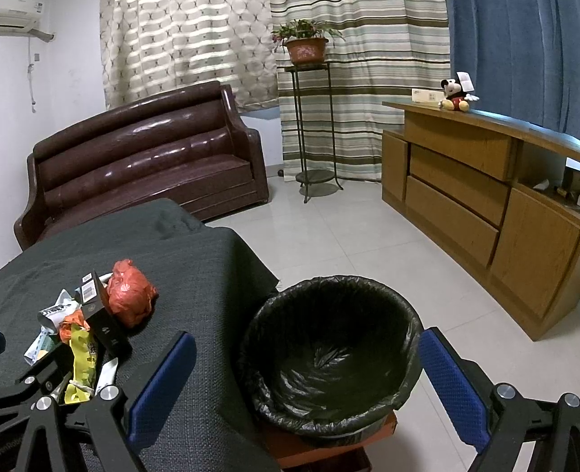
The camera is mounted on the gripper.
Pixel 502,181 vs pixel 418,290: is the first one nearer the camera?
Yes

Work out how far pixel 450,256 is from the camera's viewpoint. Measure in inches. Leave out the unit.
44.8

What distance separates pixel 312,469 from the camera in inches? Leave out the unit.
15.9

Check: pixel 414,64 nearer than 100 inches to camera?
Yes

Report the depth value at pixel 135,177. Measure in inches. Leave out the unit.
70.1

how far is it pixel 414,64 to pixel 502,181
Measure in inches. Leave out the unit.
47.0

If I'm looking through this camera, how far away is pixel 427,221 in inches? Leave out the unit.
50.5

